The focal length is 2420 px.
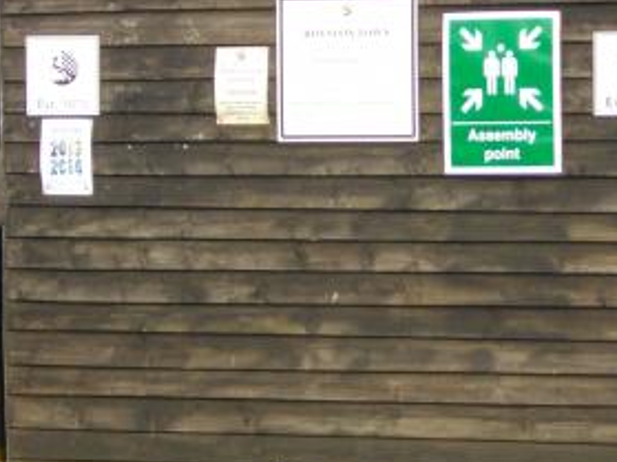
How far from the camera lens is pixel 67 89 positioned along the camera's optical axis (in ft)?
37.3

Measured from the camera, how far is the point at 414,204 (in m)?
11.0

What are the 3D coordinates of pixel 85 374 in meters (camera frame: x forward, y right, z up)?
(11.44, -1.05, -0.68)

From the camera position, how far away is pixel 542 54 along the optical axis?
10763mm

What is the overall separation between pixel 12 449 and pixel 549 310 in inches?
105

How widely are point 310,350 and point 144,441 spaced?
0.92 metres

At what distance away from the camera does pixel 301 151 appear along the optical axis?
1108 centimetres

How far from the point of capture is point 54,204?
11.4 metres

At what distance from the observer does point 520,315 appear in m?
10.9

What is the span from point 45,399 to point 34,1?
1.88 m

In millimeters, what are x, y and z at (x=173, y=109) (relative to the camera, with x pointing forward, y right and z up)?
(11255, -626, 564)

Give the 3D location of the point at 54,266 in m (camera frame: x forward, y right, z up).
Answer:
(11.46, -1.20, -0.17)

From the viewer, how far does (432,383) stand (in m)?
11.0

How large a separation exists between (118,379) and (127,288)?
1.41 feet

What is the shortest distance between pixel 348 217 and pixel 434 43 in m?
0.89

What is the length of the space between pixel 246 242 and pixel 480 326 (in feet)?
3.80

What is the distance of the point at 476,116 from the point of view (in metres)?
10.9

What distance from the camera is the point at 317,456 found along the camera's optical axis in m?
11.1
